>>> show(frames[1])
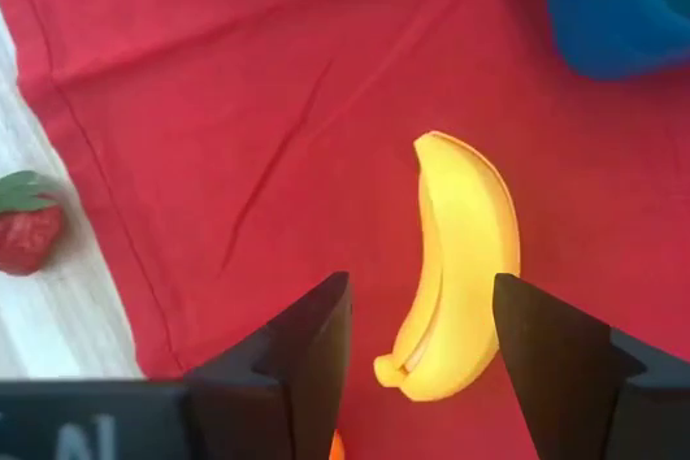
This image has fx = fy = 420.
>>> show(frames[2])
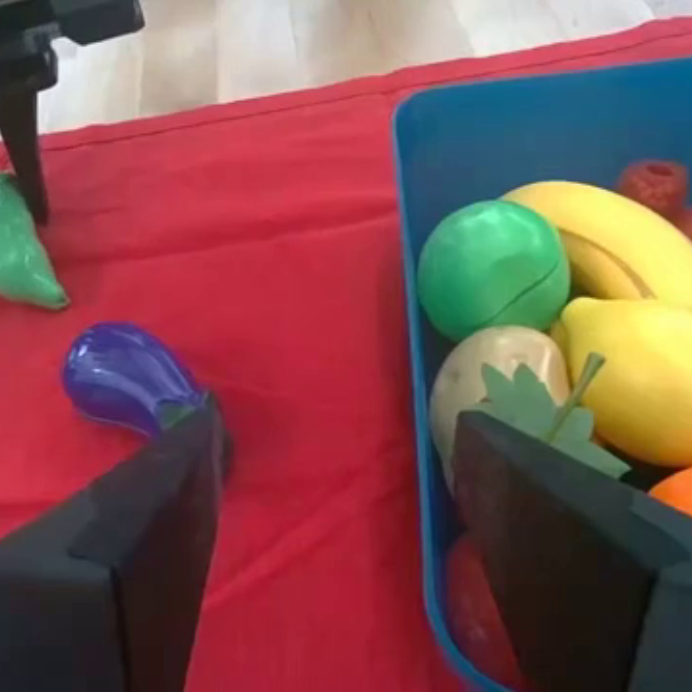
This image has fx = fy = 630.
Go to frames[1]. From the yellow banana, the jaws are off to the left as seen in the photo.
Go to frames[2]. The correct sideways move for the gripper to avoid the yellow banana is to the left.
